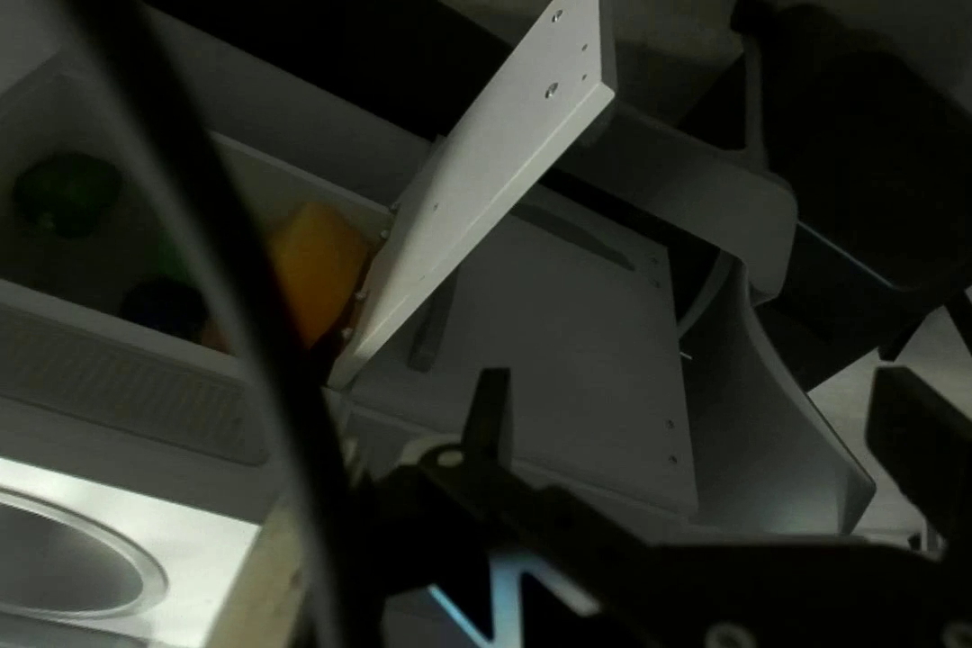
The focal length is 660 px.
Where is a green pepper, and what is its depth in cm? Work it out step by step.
Position in the image: (67, 191)
Edge pixels: (57, 236), (74, 151)
Size in pixels = √((74 - 57)² + (236 - 151)²) = 87 px
True size ≈ 6.0 cm
Depth = focal length · true size / size in pixels = 660 · 6.0 / 87 = 45.5 cm
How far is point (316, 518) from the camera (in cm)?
7.8
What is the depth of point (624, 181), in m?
0.485
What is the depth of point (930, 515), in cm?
13.6
